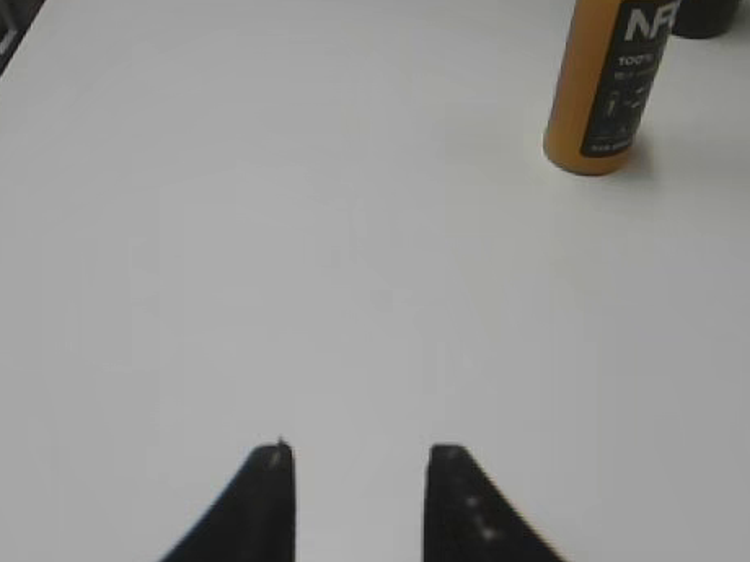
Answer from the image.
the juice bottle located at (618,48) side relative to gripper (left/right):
Right
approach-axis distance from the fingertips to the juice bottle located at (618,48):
36 centimetres
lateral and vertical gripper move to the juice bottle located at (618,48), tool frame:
14 centimetres to the right; 4 centimetres up
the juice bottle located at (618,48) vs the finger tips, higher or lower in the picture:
Higher
